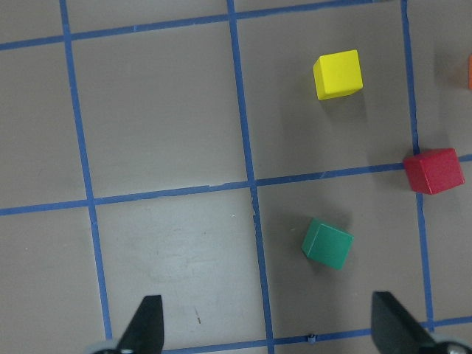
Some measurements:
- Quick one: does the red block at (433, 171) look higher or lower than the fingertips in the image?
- Higher.
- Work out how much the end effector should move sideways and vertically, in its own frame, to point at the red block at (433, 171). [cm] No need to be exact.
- 24 centimetres right and 3 centimetres up.
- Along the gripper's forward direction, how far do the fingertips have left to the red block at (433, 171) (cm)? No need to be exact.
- 29 centimetres.
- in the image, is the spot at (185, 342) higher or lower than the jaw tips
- Lower.
